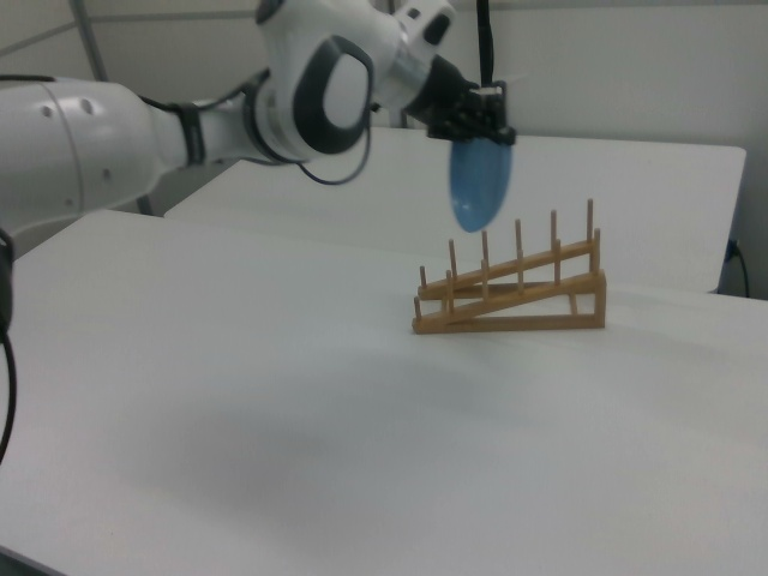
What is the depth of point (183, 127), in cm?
73.8
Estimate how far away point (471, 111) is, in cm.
86.6
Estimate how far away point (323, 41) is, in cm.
71.5
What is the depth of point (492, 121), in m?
0.90
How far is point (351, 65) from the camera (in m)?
0.72
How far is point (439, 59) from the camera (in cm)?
82.0
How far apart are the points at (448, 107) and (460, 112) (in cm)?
3.3
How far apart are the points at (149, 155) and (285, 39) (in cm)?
19.3
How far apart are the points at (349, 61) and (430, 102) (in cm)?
13.6
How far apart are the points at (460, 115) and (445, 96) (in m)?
0.05
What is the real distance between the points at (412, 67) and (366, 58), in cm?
6.6
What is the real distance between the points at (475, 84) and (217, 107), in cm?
29.6
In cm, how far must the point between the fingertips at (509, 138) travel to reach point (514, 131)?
1.8
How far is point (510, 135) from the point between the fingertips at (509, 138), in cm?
2.1
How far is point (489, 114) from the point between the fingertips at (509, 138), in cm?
5.2
